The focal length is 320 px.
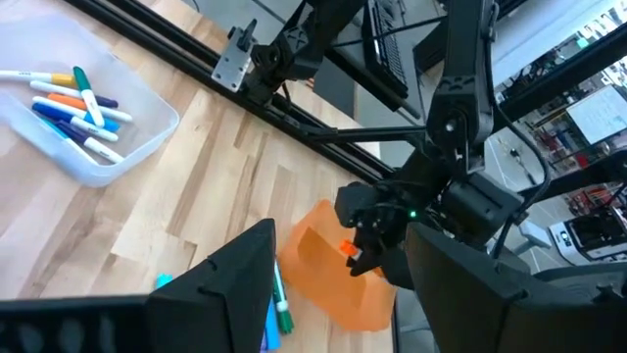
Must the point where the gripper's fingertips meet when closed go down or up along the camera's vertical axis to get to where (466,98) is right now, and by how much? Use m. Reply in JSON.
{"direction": "up", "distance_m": 0.102}

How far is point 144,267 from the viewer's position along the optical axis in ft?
1.173

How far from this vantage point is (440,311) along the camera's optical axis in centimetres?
8.4

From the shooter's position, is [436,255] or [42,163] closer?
[436,255]

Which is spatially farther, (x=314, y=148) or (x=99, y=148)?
(x=314, y=148)

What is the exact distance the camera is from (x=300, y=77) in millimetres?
541

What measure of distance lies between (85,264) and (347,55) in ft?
2.422

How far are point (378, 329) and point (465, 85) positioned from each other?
0.339m

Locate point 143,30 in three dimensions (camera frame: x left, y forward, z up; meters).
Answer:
(0.277, 0.503, 0.238)

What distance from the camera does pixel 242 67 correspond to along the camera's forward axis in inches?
23.59

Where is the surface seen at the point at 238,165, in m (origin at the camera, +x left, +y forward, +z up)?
(0.125, 0.512, 0.023)

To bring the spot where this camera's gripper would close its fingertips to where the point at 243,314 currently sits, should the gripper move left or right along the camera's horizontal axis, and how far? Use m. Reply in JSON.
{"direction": "left", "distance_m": 0.027}

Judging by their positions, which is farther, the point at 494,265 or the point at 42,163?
the point at 42,163

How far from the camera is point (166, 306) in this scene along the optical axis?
4.1 cm

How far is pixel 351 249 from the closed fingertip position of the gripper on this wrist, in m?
0.346

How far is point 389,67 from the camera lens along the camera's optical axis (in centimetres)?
87.9

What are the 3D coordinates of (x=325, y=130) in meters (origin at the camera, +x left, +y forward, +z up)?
(-0.019, 0.631, 0.096)

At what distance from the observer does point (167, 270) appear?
1.216 feet

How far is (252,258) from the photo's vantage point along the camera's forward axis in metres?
0.076

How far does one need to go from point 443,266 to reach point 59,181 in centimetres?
41.0

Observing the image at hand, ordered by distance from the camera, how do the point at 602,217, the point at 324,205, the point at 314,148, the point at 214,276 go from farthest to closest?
1. the point at 602,217
2. the point at 314,148
3. the point at 324,205
4. the point at 214,276

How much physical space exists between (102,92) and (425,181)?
437mm

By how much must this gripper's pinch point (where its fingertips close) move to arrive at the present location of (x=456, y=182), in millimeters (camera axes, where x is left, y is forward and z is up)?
(-146, 243, 15)

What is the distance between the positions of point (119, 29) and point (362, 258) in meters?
0.503

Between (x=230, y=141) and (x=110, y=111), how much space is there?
174mm

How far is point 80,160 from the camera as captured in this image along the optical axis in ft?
1.044

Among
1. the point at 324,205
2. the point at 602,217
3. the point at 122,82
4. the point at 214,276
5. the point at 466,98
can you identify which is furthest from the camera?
the point at 602,217
